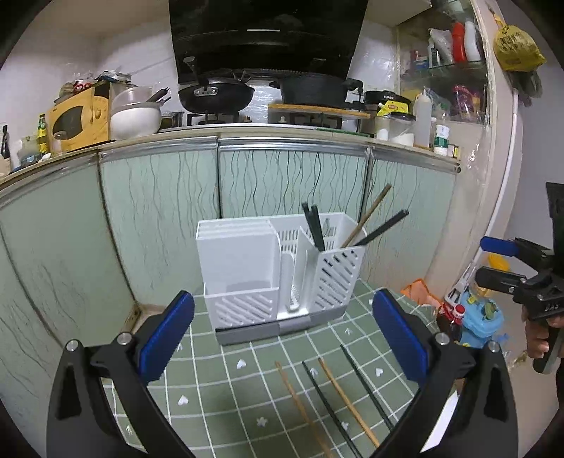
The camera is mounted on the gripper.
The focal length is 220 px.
(1) how far away is the spot at (274,394) from the spot at (254,105)
Use m. Answer in JSON.
Solution: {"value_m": 1.182}
(2) Need depth of the spot at (341,52) from the camera. Use m. Answer in JSON.
Solution: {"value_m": 0.751}
(3) How far off is the spot at (151,359) from the spot at (169,333)? Use m. Answer in JSON.
Solution: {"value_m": 0.018}
(4) Let me know how far beyond the spot at (151,359) the spot at (274,394) sits along the viewing direction. Use m. Answer in JSON.
Solution: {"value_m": 0.180}
(5) How far back from the spot at (169,333) is the spot at (224,204) along the optical axis? Use m. Answer in JSON.
Solution: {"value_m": 0.555}
